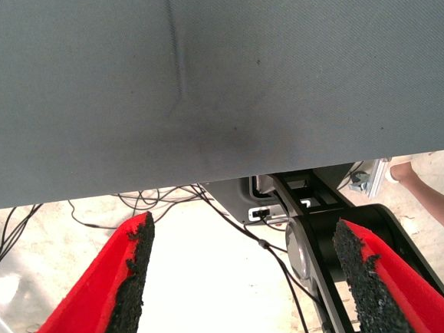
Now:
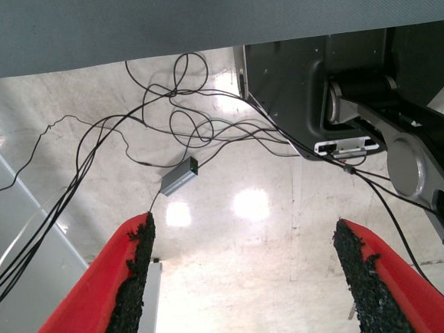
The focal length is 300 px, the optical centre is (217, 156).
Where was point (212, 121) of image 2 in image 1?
hidden
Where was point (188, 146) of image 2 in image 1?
[135, 208]
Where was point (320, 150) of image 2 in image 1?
[254, 215]
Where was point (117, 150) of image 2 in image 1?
[63, 213]
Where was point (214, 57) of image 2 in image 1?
hidden
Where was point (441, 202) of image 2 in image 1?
[319, 288]
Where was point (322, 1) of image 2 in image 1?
[84, 177]
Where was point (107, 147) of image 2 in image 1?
[52, 210]
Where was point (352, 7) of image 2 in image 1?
[112, 179]
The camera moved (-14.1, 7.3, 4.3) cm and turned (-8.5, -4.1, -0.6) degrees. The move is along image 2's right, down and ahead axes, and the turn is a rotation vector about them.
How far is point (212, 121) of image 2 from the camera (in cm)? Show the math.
Match in image 1: hidden, so can't triangulate
Depth ≈ 127.5 cm
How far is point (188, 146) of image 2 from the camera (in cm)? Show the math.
Match in image 1: (135, 208)
Lens distortion: small
With the camera's turn undone = (135, 208) rotated by (8.5, 4.1, 0.6) degrees = (158, 162)
Parallax in x = 158 − 188 = -30 px
Pixels from centre = 158 − 217 = -59 px
Depth = (focal length × move right − pixels from centre × move ahead) / parallax = (300 × (-14.1) − (-59) × 4.3) / (-30) = (-4230 − (-253.7)) / (-30) = -3976.3 / (-30) = 132.5 cm
